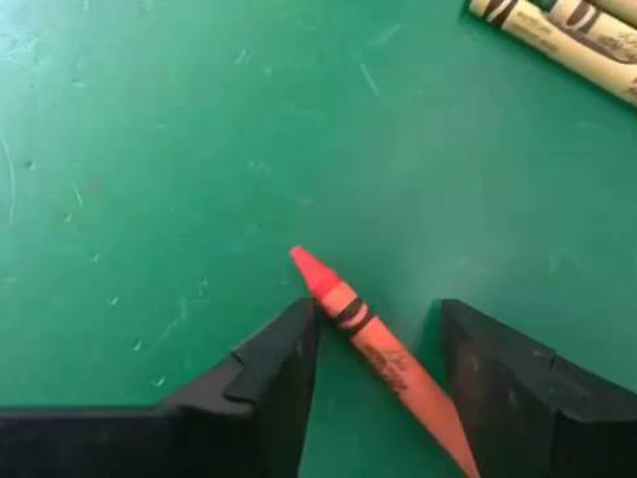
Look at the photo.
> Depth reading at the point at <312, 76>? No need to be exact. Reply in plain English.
That's 12 centimeters.
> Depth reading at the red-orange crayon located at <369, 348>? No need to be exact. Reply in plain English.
That's 10 centimeters.
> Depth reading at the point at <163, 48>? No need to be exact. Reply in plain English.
That's 12 centimeters.
